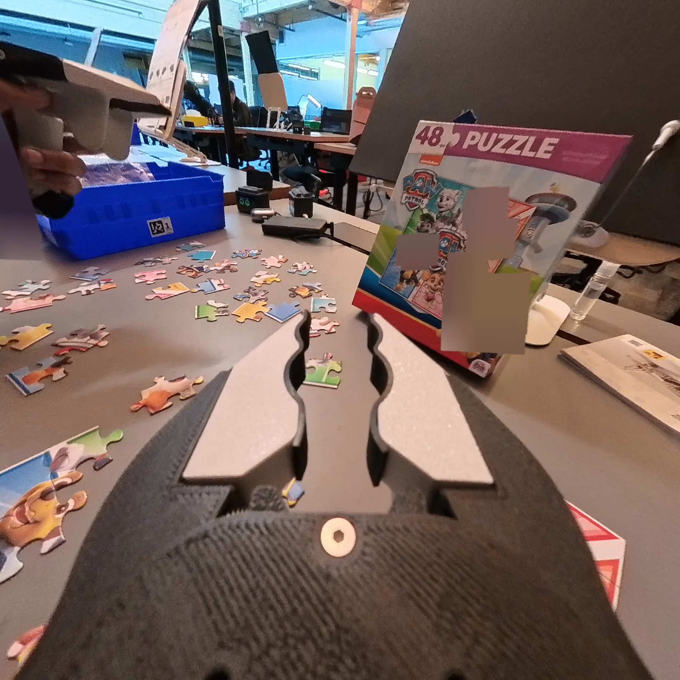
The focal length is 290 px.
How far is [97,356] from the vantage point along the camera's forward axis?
0.29 metres

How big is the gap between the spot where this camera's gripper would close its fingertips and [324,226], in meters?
0.50

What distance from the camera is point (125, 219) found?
18.57 inches

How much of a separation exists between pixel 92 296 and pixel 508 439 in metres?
0.48

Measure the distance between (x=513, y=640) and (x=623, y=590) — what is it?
214 millimetres

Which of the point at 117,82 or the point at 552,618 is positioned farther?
the point at 117,82

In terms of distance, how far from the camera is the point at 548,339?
0.36 metres

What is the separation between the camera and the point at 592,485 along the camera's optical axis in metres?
0.21

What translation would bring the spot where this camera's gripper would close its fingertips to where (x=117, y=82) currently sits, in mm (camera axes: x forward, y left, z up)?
(91, 190, 206)

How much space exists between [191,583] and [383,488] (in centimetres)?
18.1

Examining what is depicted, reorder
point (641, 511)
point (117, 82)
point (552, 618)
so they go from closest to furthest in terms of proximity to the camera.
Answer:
point (552, 618) < point (641, 511) < point (117, 82)

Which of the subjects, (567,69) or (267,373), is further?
(567,69)

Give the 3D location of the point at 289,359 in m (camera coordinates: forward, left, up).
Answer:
(0.099, 0.017, -0.007)

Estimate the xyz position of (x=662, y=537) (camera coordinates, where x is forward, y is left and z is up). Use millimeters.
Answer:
(189, -213, -130)

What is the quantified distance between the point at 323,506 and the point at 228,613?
0.545 feet

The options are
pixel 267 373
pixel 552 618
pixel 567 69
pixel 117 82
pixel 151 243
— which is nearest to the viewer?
pixel 552 618

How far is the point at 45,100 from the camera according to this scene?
0.778 ft

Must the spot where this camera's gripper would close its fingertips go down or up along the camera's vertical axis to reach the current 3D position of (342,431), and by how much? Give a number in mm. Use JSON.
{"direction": "down", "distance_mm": 91}

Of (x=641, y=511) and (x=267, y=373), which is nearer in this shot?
(x=267, y=373)

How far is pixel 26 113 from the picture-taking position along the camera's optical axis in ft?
0.80

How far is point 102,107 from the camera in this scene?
0.25m

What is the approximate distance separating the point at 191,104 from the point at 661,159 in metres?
5.05

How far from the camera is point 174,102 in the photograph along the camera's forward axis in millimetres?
936

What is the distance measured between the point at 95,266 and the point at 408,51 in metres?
0.54

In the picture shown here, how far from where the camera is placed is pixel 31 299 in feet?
1.18

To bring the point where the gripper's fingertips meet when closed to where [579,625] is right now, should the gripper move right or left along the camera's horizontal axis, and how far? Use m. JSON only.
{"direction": "right", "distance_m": 0.034}

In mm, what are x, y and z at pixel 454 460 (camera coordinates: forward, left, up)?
(67, -27, -28)
